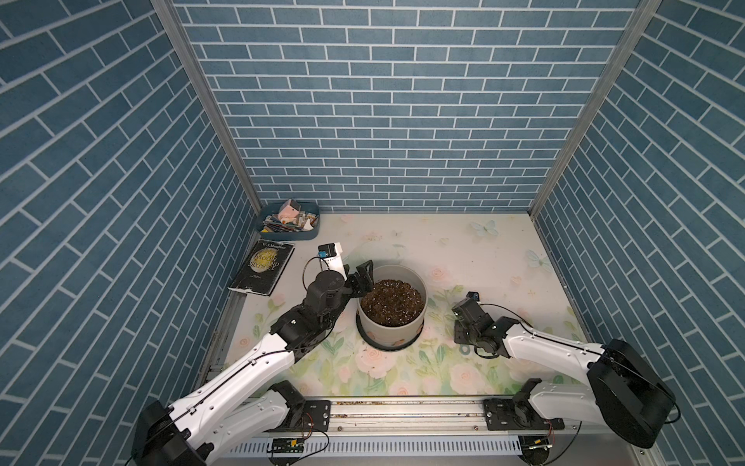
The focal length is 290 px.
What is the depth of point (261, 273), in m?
1.02
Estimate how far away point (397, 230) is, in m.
1.17
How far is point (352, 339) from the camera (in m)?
0.89
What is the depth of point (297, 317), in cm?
55.9
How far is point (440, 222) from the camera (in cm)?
121.0
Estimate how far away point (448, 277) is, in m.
1.03
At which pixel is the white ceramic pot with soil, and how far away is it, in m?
(394, 314), 0.827 m
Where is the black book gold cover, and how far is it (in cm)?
(263, 266), 103.5 cm
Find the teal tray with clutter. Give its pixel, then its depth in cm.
(289, 219), 113.0 cm
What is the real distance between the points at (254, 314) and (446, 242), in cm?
73.8
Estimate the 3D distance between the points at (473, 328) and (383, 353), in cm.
29.7
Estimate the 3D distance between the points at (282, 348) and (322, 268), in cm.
17.8
